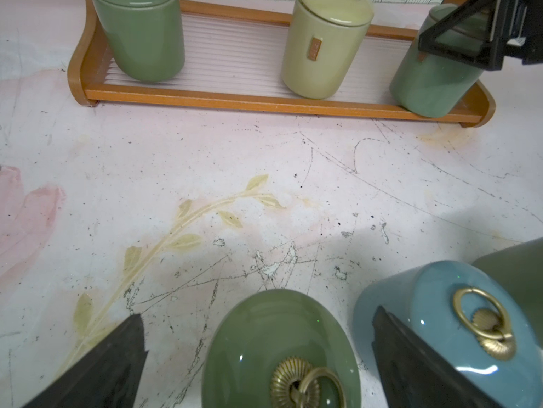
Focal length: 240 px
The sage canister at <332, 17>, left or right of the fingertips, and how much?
Right 7cm

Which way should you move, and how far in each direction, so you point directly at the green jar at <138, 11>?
Left 10cm, up 13cm

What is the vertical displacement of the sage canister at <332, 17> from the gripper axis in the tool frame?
Up 12cm

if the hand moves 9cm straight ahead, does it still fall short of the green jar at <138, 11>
Yes

